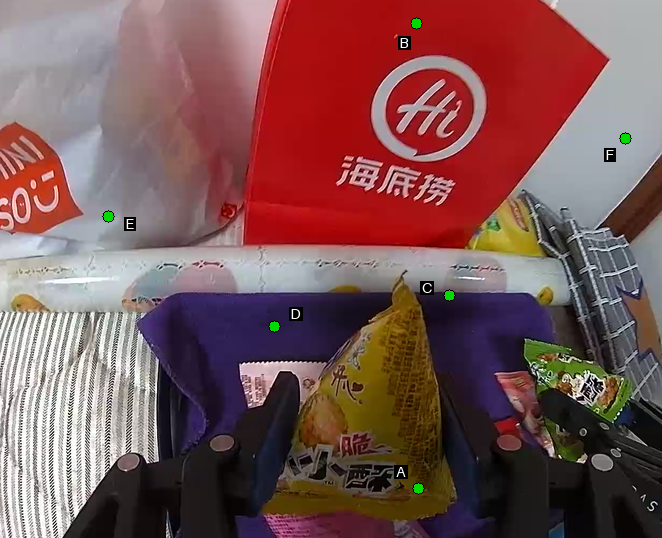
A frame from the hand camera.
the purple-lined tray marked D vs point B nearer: point B
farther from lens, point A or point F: point F
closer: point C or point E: point E
